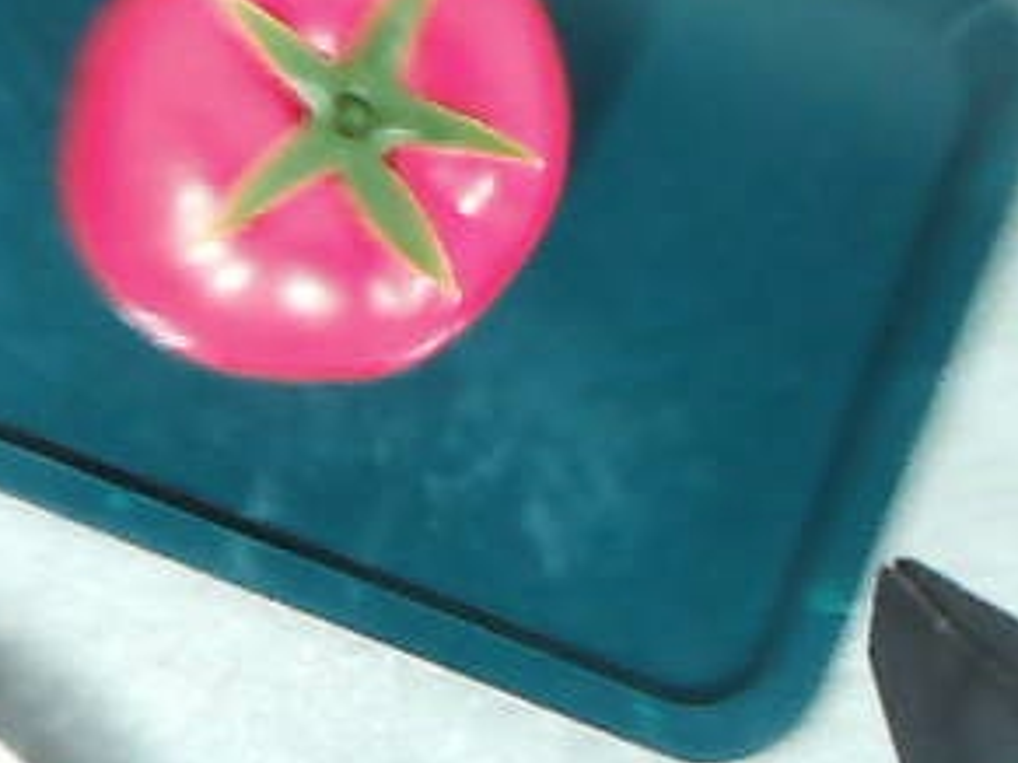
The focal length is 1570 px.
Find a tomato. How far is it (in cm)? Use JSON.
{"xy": [316, 110], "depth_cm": 23.3}
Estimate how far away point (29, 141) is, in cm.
29.8
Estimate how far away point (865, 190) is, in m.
0.304
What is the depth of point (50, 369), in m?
0.299
